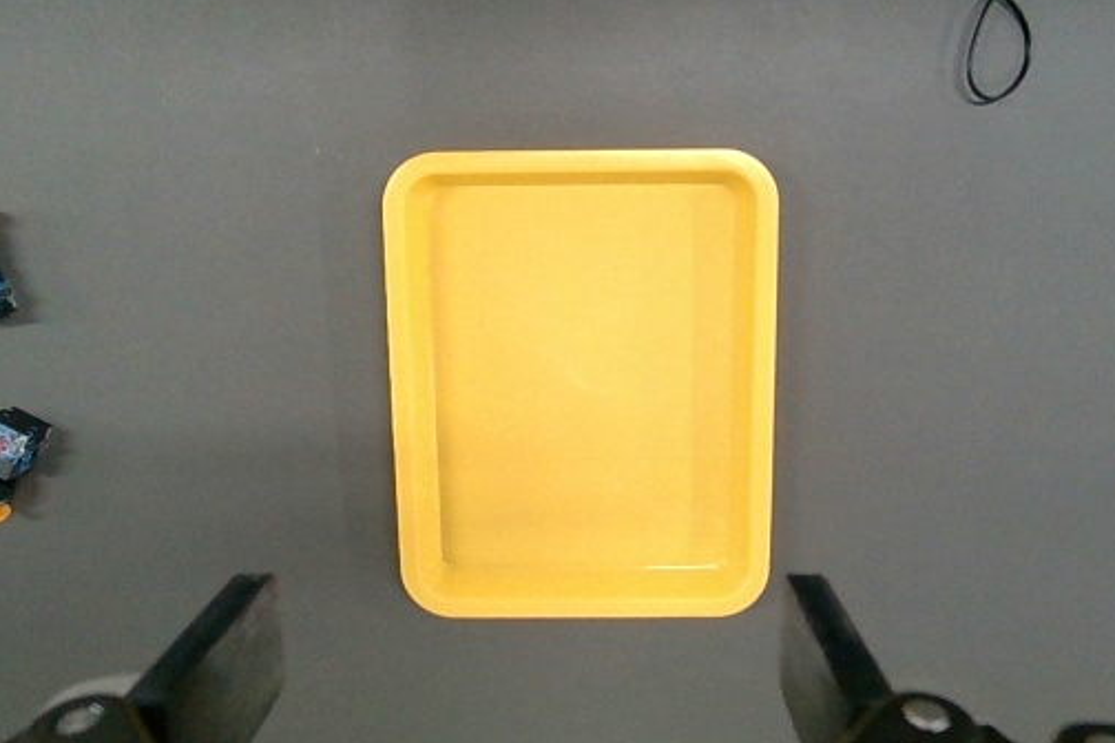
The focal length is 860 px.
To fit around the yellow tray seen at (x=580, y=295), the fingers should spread 0.265 metres.
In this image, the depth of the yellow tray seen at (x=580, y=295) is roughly 0.612 metres.
